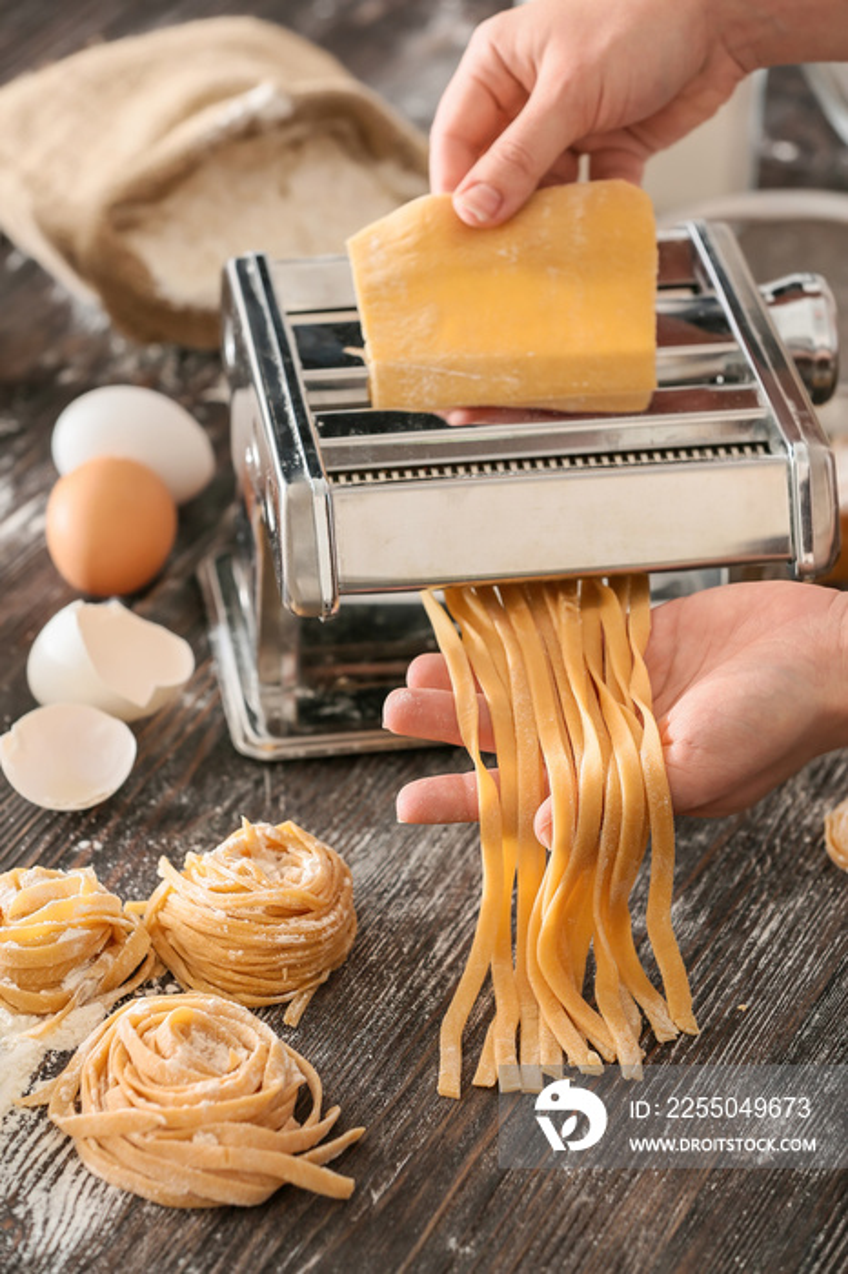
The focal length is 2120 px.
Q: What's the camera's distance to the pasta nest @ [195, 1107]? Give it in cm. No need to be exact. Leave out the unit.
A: 56
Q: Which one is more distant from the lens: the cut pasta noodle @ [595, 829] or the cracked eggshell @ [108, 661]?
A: cracked eggshell
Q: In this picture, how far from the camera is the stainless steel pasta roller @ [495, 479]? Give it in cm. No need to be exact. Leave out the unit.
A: 63
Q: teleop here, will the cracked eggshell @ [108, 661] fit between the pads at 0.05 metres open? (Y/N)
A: Y
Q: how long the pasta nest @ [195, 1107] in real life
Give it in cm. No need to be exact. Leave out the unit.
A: 8
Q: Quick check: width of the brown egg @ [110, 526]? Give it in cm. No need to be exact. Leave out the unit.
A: 4
